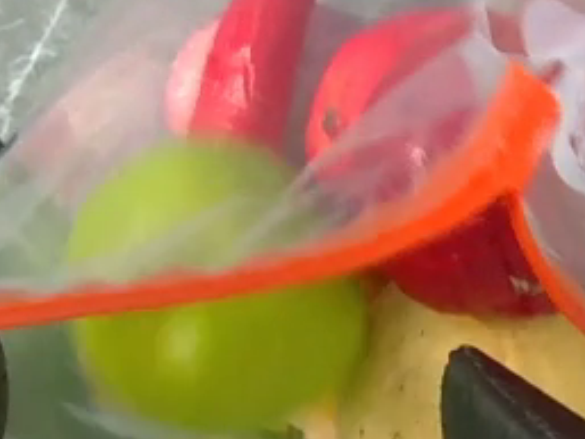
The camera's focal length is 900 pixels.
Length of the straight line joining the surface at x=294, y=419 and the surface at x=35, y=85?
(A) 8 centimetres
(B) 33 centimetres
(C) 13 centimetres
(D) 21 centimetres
(B)
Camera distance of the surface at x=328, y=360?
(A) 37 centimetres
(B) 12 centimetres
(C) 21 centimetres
(C)
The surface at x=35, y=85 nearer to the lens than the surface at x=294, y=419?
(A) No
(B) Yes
(A)
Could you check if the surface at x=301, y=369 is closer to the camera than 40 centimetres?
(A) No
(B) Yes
(B)
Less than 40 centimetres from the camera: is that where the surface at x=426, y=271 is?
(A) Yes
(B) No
(A)
